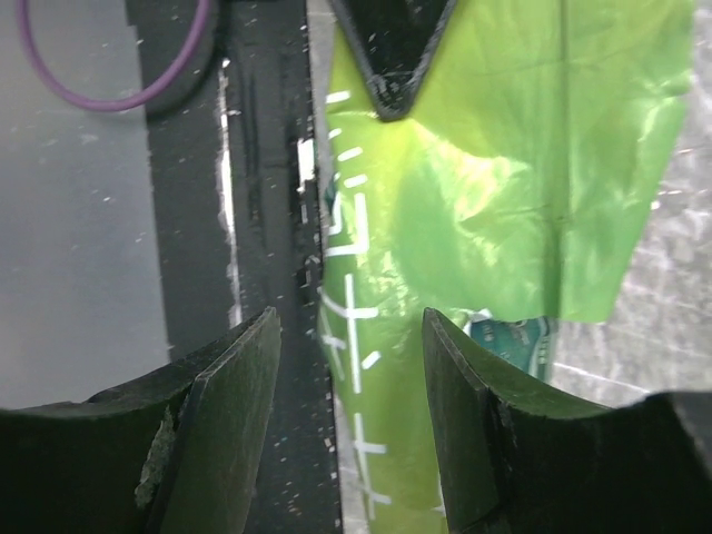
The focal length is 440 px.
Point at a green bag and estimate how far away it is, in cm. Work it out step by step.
Position in the image: (501, 200)
Edge pixels: (326, 259), (625, 270)
Size in the image = √((625 − 326)² + (270 − 259)²) = 299 px
True size ≈ 11.1 cm
Distance = focal length × true size ÷ size in the image = 440 × 11.1 ÷ 299 = 16.3 cm
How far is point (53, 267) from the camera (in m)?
0.31
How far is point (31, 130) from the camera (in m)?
0.31
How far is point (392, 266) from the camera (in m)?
0.16
